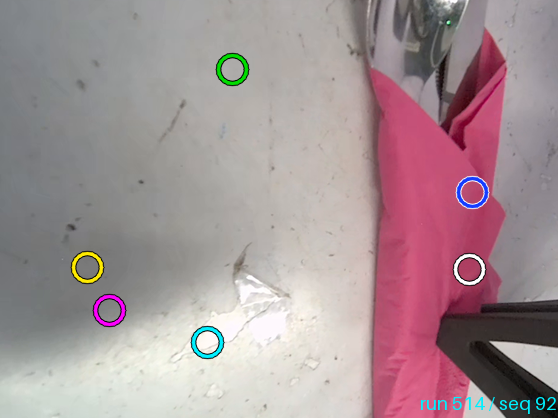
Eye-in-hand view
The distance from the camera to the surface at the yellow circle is 0.125 m.
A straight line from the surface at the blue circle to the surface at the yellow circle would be 0.141 m long.
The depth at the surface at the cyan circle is 0.142 m.
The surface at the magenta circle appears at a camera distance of 0.129 m.
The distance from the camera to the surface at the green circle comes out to 0.133 m.
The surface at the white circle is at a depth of 0.170 m.
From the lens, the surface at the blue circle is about 0.161 m away.
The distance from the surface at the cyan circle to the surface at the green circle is 0.083 m.
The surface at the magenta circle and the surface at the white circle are 0.141 m apart.
